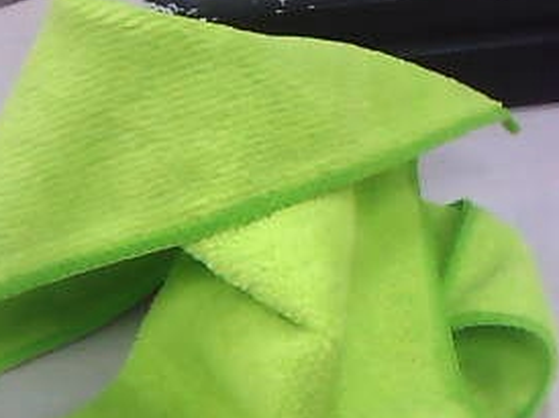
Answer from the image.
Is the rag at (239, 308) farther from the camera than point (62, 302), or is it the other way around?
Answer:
My answer is point (62, 302).
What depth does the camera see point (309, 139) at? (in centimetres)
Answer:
The depth is 22.2 cm.
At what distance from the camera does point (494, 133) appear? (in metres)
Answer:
Looks like 0.355 m.
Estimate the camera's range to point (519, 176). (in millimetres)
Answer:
That's 332 mm.
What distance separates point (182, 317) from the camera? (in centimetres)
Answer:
It's roughly 24.5 cm from the lens.
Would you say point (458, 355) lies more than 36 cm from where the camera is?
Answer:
No.
